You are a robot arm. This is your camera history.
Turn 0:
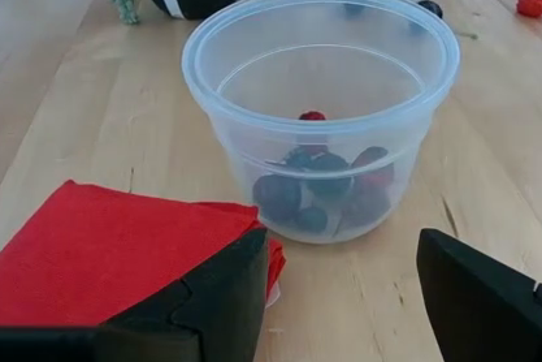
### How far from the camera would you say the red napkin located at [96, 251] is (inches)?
about 6.4 inches

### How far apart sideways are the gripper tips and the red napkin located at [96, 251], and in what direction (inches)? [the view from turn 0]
left 3.7 inches

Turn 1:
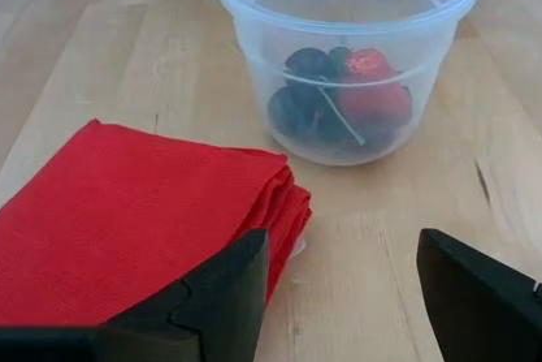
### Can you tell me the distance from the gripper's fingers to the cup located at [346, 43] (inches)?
about 3.1 inches

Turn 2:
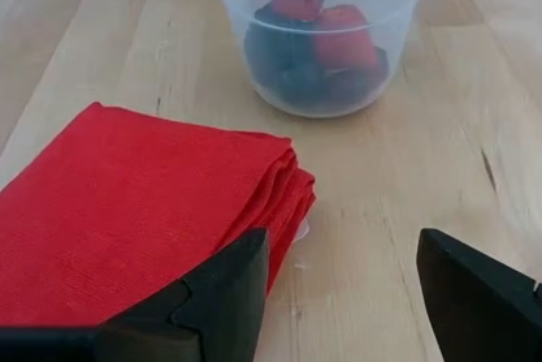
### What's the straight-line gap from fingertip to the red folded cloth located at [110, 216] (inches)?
about 3.5 inches

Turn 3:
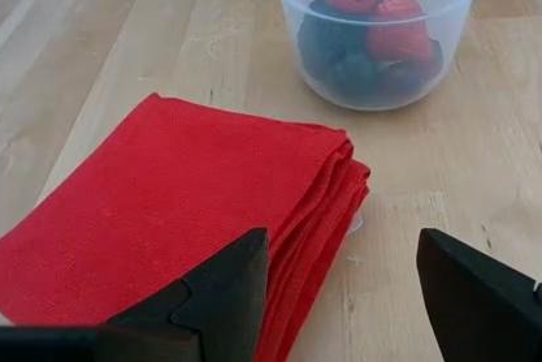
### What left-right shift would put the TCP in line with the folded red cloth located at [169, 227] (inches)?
left 2.3 inches

